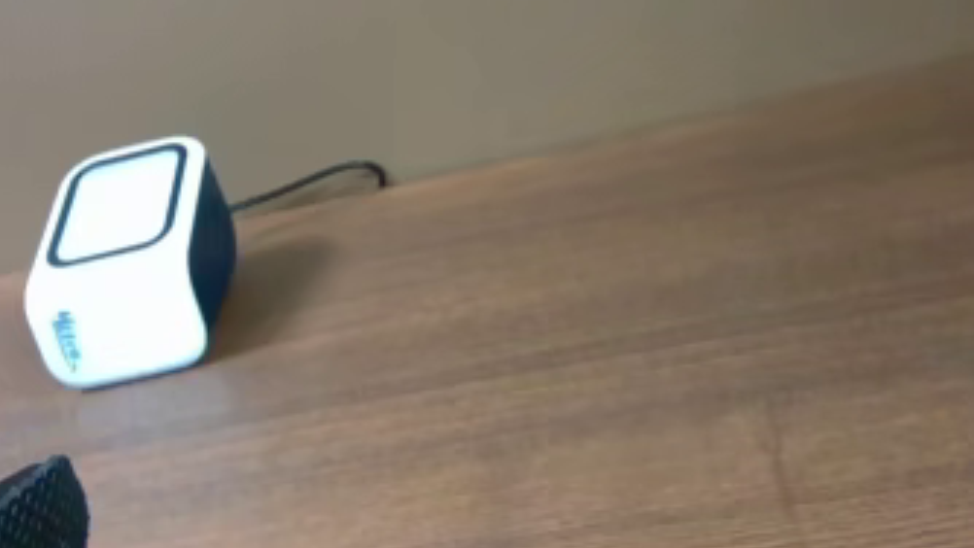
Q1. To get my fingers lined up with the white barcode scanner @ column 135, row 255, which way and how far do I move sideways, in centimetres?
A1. left 21.0 centimetres

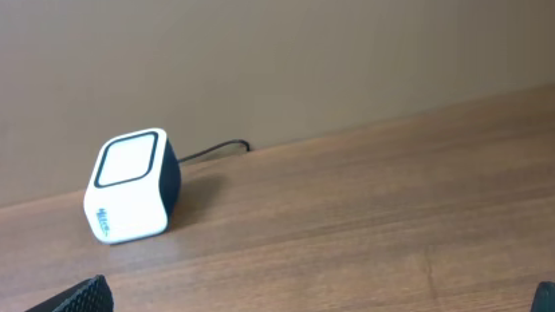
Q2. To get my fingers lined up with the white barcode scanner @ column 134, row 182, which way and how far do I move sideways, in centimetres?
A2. left 21.0 centimetres

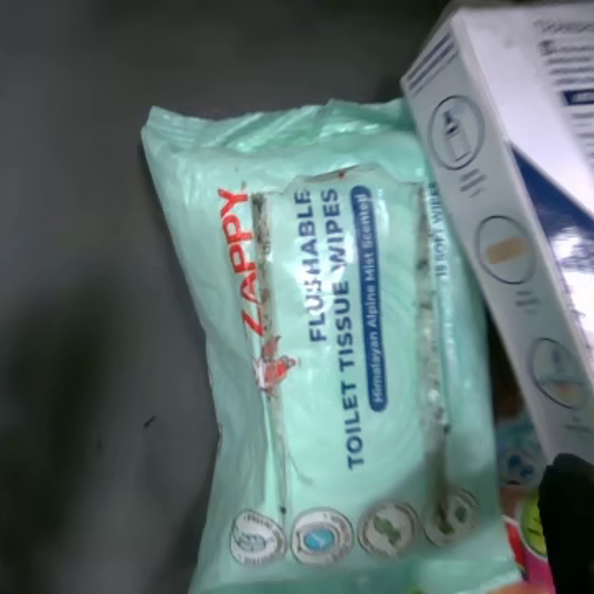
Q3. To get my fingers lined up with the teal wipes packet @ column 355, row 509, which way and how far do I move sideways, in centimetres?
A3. right 2.1 centimetres

